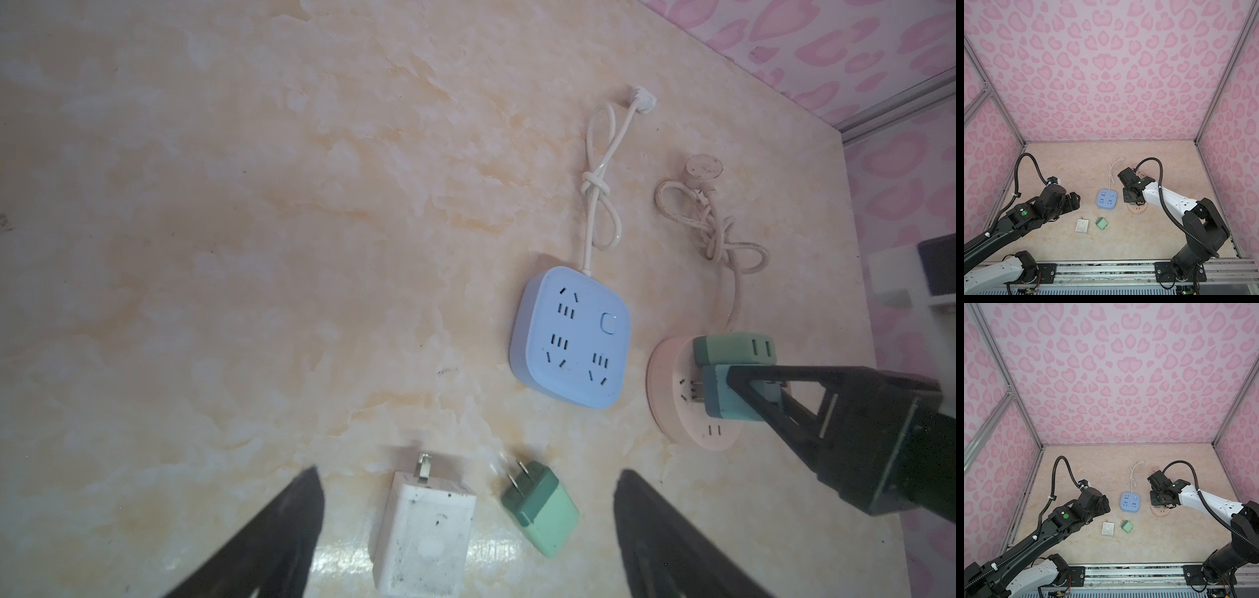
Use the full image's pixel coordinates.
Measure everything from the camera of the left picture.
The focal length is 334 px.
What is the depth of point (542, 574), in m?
0.262
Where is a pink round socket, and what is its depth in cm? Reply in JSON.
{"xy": [672, 414], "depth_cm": 30.2}
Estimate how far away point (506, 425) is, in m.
0.271
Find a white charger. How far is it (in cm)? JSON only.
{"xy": [424, 528], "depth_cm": 20.7}
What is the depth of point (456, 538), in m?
0.213
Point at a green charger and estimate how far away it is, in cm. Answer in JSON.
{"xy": [543, 507], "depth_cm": 24.2}
